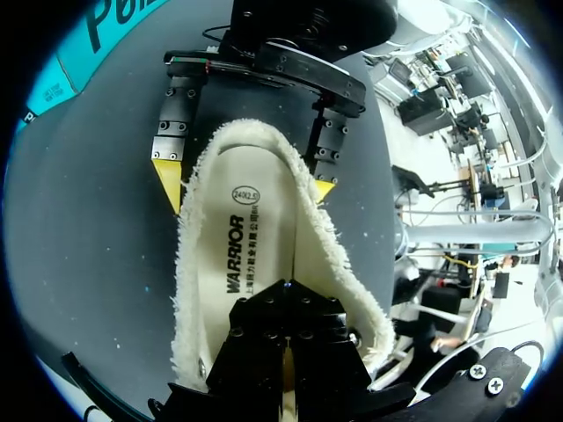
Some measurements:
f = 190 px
From the lens, the surface at (308, 183) is about 4.3 inches away.
The distance from the camera to the insole at pixel (255, 228) comes out to 4.4 inches.
From the lens, the surface at (434, 157) is about 78.6 inches away.
The surface at (291, 104) sits 6.6 inches from the camera.
Looking through the camera, the surface at (288, 208) is about 4.5 inches away.
The distance between the lens and the surface at (201, 136) is 5.1 inches.
Measured point to point, the surface at (288, 208) and the insole at pixel (255, 228) are 0.9 inches apart.
